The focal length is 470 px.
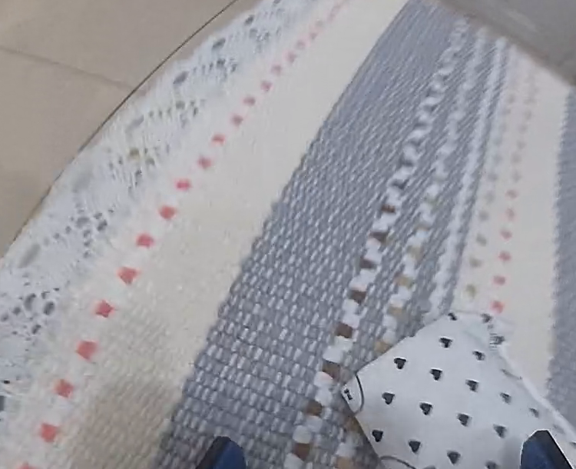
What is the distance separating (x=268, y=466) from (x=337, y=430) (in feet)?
0.072

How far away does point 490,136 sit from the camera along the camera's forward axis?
20.9 centimetres

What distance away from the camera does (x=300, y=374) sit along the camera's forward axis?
12.7cm

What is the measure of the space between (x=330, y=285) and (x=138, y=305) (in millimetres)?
58

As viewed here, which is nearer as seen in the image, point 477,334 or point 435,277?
point 477,334

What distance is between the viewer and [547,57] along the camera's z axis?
1.283 m

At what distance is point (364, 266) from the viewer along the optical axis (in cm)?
15.2

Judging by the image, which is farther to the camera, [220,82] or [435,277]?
[220,82]

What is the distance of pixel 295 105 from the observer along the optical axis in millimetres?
186

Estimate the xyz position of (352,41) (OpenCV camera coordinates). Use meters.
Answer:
(0.028, -0.096, 0.221)

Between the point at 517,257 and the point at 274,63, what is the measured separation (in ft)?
0.433

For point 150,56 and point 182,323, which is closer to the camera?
point 182,323

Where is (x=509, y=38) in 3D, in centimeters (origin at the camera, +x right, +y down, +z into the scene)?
(65.4, -65.4, 129.7)

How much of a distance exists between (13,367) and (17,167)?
0.617 meters

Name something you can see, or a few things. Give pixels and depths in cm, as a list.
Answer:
- striped bedspread (247,291): 13.8 cm

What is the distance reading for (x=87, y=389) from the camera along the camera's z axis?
112 millimetres

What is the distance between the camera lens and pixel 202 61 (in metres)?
0.193

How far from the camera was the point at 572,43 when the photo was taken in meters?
1.207
